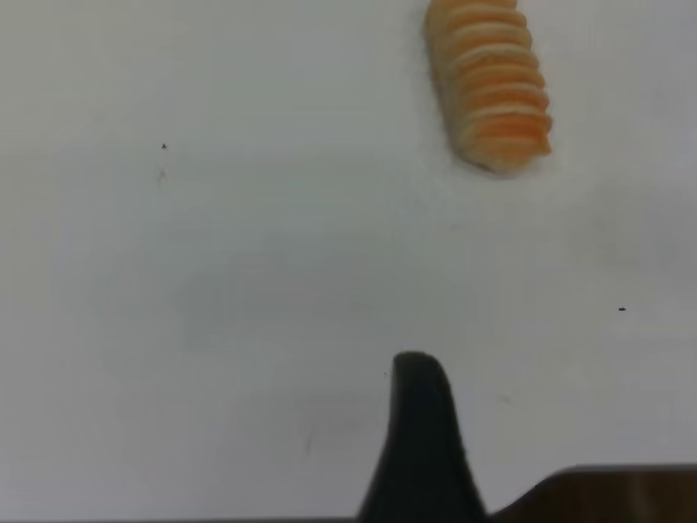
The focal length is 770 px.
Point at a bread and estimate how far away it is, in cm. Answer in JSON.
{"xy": [489, 71], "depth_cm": 48.1}
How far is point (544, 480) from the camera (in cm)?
41.0
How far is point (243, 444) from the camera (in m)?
0.409
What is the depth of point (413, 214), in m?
0.481
